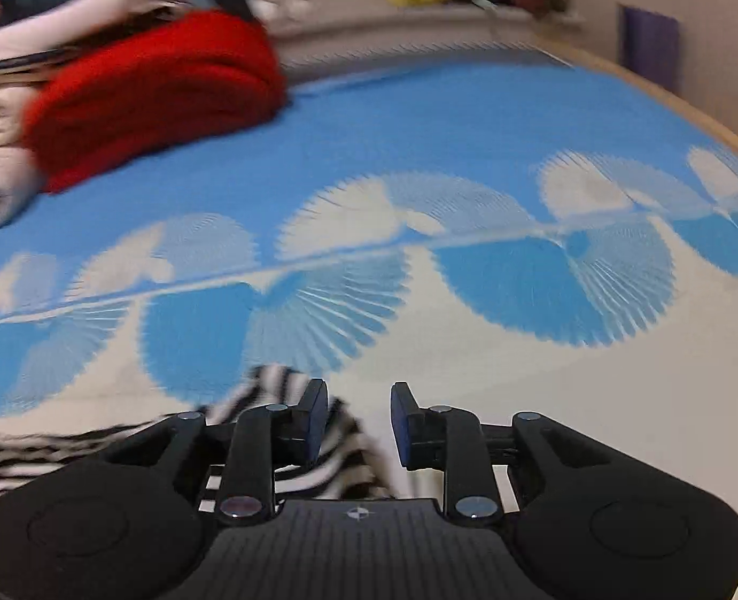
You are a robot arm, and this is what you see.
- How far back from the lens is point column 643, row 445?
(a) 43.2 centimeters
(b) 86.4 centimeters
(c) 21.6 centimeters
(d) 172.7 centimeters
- c
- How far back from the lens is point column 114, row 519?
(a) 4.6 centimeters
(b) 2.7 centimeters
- a
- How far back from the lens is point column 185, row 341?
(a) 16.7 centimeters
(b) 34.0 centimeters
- b
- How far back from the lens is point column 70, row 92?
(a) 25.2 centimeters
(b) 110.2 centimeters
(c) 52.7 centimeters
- c
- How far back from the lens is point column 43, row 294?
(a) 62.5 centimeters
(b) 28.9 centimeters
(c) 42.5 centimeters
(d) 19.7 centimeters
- c
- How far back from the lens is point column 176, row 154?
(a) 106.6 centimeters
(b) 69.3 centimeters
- b
